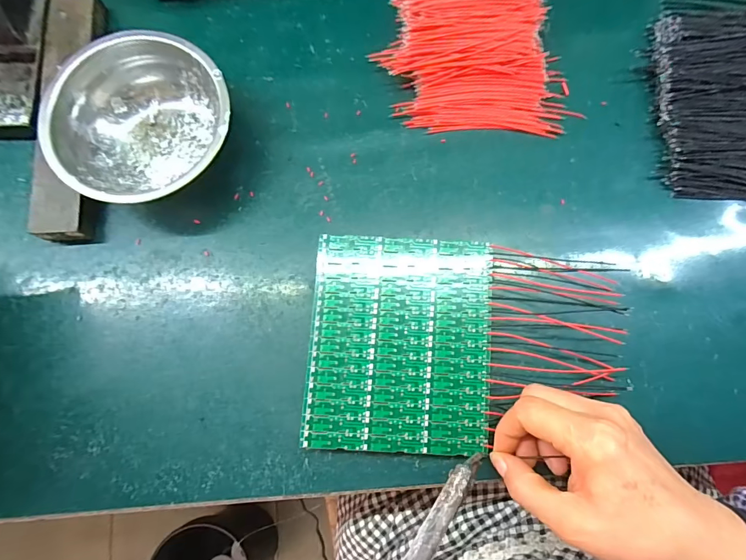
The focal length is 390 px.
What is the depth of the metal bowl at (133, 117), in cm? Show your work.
Edge pixels: (37, 117), (231, 117)
Real size ≈ 14.4 cm
Apparent size = 231 - 37 = 194 px
Depth = focal length · real size / apparent size = 390 · 14.4 / 194 = 28.9 cm
